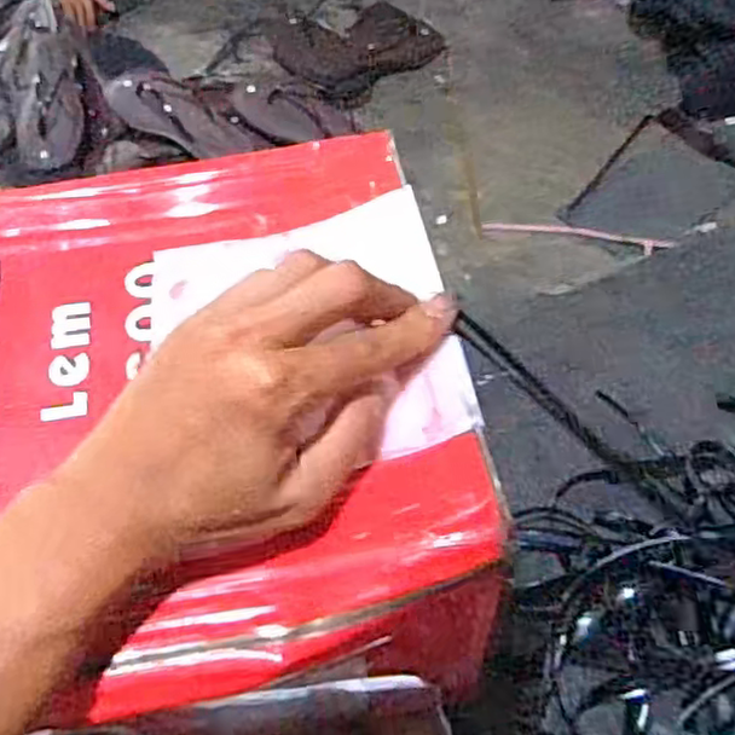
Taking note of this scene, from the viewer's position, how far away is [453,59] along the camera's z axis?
4.023 ft

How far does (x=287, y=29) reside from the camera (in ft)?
4.143

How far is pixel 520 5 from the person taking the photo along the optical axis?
4.325 feet

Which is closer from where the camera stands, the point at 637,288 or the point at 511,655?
the point at 511,655

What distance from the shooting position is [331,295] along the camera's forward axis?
0.293 m

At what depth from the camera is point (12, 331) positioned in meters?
0.368

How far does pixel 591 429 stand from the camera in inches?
33.33

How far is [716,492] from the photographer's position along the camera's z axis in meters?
0.767

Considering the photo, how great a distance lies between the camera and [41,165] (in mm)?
1097

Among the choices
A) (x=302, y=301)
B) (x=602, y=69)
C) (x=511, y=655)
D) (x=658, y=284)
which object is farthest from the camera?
(x=602, y=69)

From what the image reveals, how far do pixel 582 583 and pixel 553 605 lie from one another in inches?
1.26

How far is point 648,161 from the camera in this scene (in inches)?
42.10

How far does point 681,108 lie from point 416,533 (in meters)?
1.024

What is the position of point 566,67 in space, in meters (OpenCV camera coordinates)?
(0.302, -0.465, 1.192)

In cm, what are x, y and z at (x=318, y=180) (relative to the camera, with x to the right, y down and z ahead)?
(-2.6, -9.9, 40.2)

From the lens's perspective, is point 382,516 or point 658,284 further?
point 658,284

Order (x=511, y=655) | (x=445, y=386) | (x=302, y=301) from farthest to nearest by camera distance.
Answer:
(x=511, y=655) → (x=445, y=386) → (x=302, y=301)

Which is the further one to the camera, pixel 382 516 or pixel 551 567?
pixel 551 567

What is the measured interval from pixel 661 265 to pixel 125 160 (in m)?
0.749

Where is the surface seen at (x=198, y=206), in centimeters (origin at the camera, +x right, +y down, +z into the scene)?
(-9.0, -8.7, 40.7)

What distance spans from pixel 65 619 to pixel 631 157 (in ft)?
3.300

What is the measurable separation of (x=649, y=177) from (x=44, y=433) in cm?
92.9

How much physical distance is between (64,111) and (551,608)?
0.925 m
